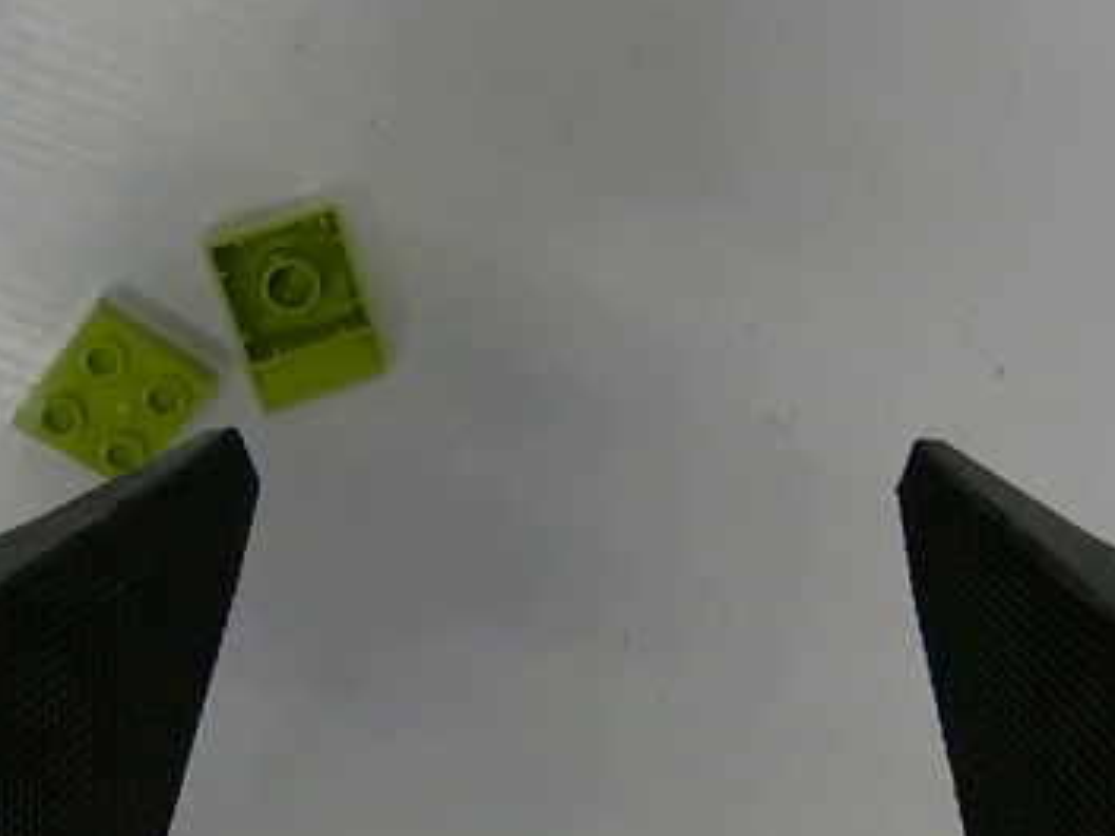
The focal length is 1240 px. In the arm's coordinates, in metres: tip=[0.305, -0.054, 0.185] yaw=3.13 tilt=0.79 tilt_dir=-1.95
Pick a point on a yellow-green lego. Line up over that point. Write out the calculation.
Yellow-green lego: pixel (121, 394)
Where the gripper would land: (365, 272)
Offset right in the image: about -0.058 m
Offset up in the image: about -0.025 m
Image right, in the arm's axes = (cos(yaw), sin(yaw)) = (cos(3.13), sin(3.13)) = (-1.000, 0.012)
Image up, in the arm's axes = (-sin(yaw), cos(yaw)) = (-0.012, -1.000)
Move = offset right * image right + offset up * image up = -0.058 * (-1.000, 0.012) + (-0.025) * (-0.012, -1.000) = (0.058, 0.024) m
Goal = tip + move = (0.305, -0.054) + (0.058, 0.024) = (0.363, -0.030) m
Distance to move = sqrt(0.058^2 + 0.024^2) = 0.063 m
Lined up before the move (within 0.02 m)? 0.063 >= 0.02, so no
